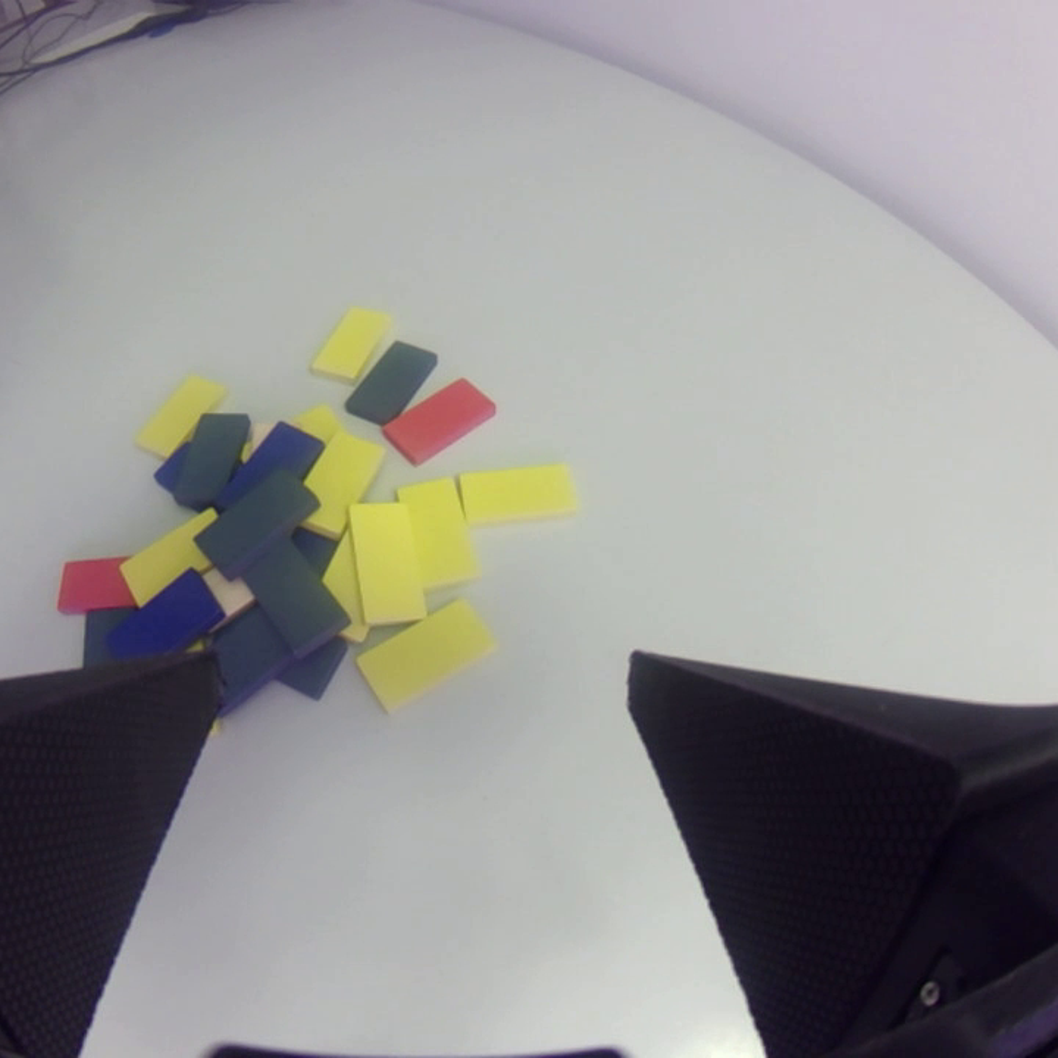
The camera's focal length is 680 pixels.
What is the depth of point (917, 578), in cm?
22.1
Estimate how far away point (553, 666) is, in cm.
21.4
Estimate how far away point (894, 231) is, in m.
0.357
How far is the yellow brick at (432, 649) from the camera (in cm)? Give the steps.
Real span ≈ 4.1 cm
Edge pixels: (371, 686), (481, 621)
Span in pixels = sqrt((481 - 371)^2 + (686 - 621)^2) = 128 px
Depth = focal length * real span / span in pixels = 680 * 4.1 / 128 = 21.8 cm
